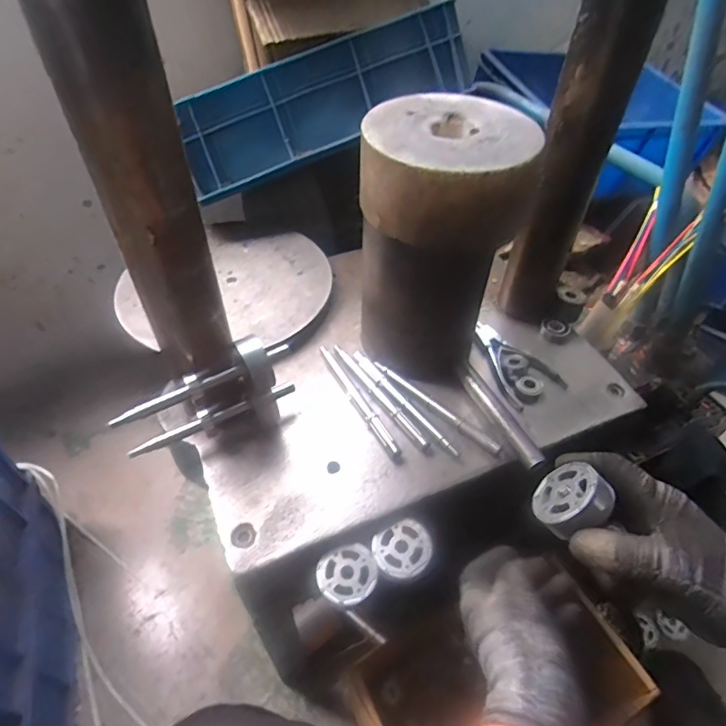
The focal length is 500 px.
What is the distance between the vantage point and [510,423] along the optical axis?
0.501 metres

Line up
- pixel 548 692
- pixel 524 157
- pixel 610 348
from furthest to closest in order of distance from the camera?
pixel 610 348
pixel 524 157
pixel 548 692

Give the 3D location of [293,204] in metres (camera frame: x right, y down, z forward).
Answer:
(-0.113, -0.260, 0.821)

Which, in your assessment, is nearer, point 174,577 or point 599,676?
point 599,676

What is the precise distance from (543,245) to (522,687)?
1.401ft

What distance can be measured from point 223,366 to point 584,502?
0.319m

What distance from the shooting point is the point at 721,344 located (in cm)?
102.2

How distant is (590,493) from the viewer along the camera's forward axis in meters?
0.343

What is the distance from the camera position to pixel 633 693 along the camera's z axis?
55.8 cm

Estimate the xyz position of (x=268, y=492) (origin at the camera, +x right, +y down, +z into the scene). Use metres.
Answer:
(-0.087, 0.118, 0.460)

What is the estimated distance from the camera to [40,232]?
2.910 ft

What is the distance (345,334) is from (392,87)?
0.337 m

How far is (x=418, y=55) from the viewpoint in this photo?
0.647 metres

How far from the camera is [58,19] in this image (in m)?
0.259

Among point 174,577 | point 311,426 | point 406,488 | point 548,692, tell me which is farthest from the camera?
point 174,577

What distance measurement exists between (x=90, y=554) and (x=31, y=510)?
137 millimetres

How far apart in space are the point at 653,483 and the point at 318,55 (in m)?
0.600

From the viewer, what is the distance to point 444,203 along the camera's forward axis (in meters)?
0.383

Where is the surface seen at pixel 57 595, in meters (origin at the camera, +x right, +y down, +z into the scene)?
(-0.459, 0.349, 0.753)

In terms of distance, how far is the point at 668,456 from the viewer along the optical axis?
2.318ft

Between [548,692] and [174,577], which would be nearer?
[548,692]

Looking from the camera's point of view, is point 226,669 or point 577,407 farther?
point 226,669

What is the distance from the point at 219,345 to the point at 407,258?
0.612 ft
